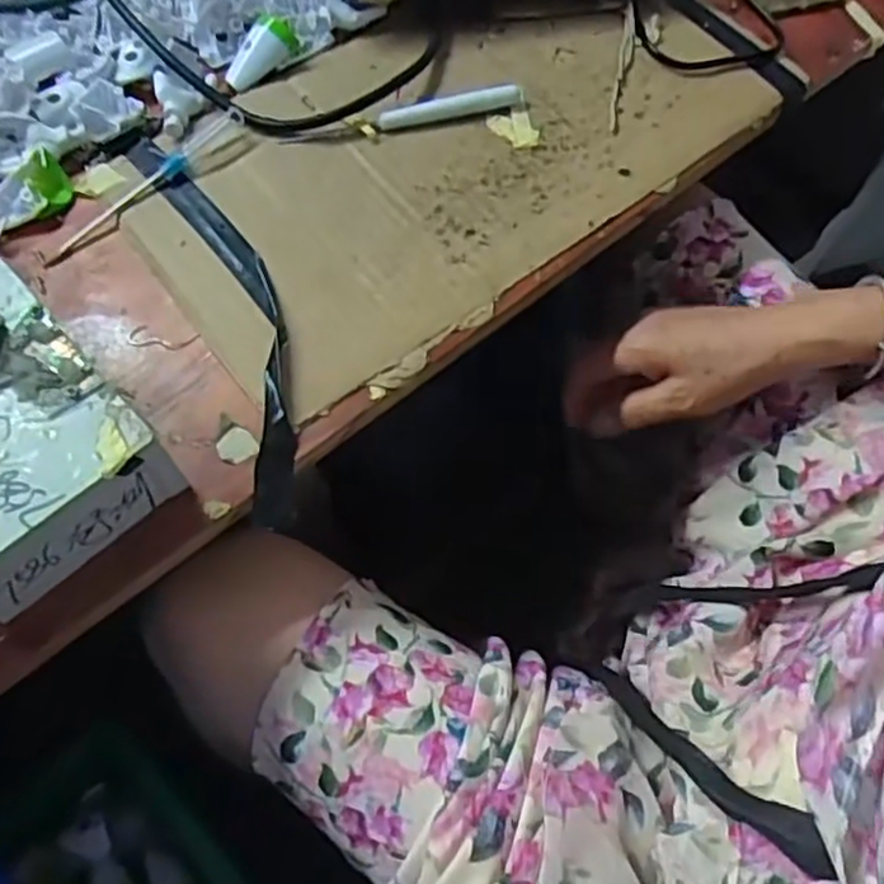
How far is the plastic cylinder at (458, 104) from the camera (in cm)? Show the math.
Opposite edges: (376, 124), (523, 93)
Physical size ≈ 8.3 cm
Size in the image = sqrt((523 - 376)^2 + (124 - 93)^2) = 150 px
Focal length ≈ 810 px
Depth = focal length * physical size / size in the image = 810 * 8.3 / 150 = 44.8 cm
